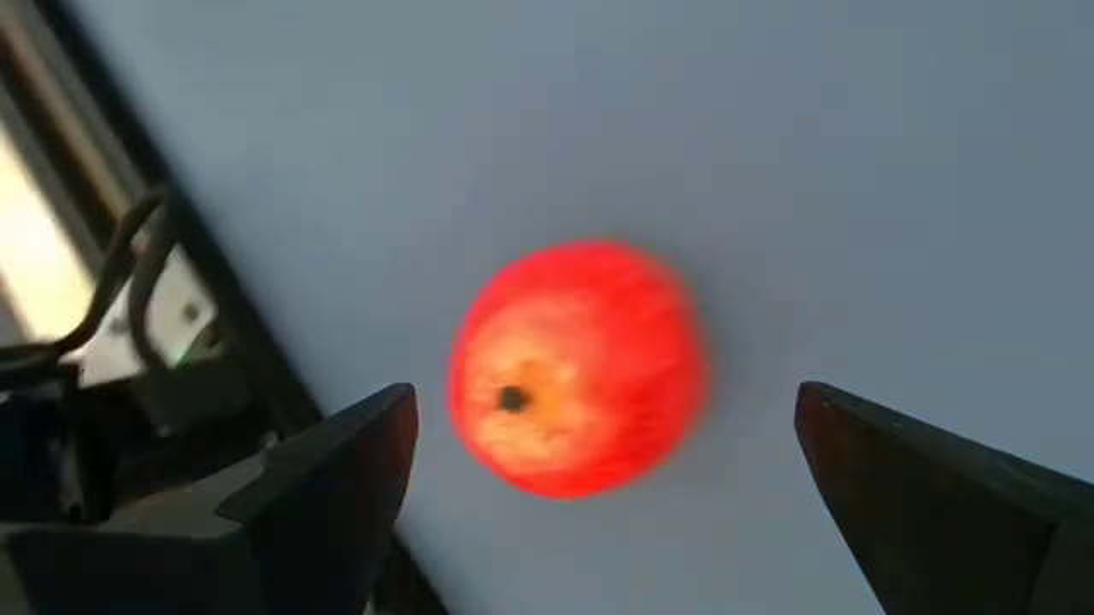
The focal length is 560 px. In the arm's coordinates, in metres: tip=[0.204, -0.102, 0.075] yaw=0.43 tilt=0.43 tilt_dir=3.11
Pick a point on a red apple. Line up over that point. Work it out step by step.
Red apple: pixel (580, 366)
Going straight down, the gripper lands at: (652, 358)
Error right in the picture ~ -0.018 m
Error up in the picture ~ -0.002 m
Picture right, in the arm's axes = (cos(yaw), sin(yaw)) = (cos(0.43), sin(0.43)) = (0.909, 0.417)
Picture up, in the arm's axes = (-sin(yaw), cos(yaw)) = (-0.417, 0.909)
Move = error right * picture right + error up * picture up = -0.018 * (0.909, 0.417) + (-0.002) * (-0.417, 0.909) = (-0.016, -0.009) m
New position = tip + move = (0.204, -0.102) + (-0.016, -0.009) = (0.188, -0.111) m
Length of the move = sqrt((-0.016)**2 + (-0.009)**2) = 0.018 m
Already lined up (within 0.02 m)? 0.018 < 0.02, so yes
